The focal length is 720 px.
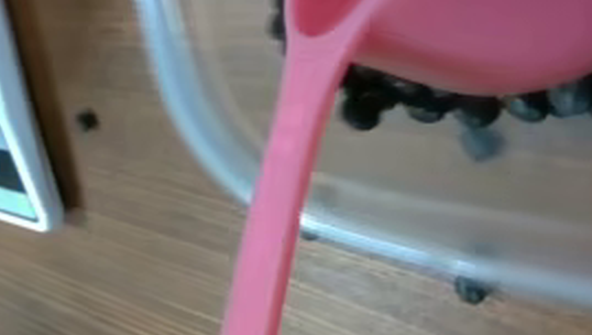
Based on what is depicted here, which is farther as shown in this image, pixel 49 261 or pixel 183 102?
pixel 49 261

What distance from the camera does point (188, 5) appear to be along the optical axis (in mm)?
251

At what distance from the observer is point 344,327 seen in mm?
258

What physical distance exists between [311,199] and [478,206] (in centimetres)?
6.0

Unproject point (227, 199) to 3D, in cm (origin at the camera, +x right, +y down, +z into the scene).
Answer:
(-2.7, 1.2, 27.4)

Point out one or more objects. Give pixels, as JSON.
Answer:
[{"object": "clear tub", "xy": [582, 250]}]

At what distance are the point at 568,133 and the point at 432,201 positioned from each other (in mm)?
46

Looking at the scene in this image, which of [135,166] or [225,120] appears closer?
[225,120]

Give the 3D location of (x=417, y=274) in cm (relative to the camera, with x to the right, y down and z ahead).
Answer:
(3.8, 3.4, 23.0)

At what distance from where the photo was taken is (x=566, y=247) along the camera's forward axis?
197 mm

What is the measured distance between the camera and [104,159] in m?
0.32

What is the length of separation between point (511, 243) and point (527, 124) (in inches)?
1.40

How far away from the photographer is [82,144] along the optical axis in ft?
1.06

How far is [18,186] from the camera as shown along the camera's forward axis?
33.6 centimetres

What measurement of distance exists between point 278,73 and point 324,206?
4.7 cm

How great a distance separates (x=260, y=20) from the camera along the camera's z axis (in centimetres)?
23.3

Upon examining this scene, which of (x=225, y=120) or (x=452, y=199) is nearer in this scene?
(x=452, y=199)

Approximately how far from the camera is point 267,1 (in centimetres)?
22.9
